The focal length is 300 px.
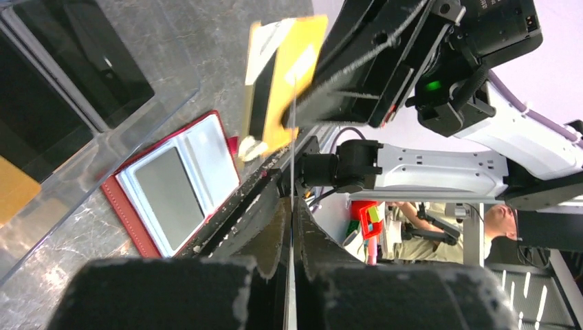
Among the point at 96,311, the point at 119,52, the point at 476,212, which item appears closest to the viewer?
the point at 96,311

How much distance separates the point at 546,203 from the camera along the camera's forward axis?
1.404 ft

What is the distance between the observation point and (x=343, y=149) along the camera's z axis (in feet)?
1.732

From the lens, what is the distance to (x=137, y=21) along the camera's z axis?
26.1cm

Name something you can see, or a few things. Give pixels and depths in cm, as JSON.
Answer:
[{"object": "credit card", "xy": [302, 62], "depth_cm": 16.4}]

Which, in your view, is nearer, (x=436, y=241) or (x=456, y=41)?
(x=456, y=41)

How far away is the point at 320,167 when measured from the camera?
542mm

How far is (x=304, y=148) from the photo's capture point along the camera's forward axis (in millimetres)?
596

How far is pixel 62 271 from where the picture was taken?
0.668 ft

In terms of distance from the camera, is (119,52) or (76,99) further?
(119,52)

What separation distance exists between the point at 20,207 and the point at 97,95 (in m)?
0.086

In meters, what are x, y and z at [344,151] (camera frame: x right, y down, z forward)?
(0.084, -0.026, 0.522)

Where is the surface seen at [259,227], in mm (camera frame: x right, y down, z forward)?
(-55, 90, 440)

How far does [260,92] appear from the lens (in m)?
0.159

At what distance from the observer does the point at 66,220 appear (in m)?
0.206

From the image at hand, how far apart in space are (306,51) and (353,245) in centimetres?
72.7

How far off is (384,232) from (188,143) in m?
1.229

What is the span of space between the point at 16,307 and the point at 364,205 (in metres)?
0.824
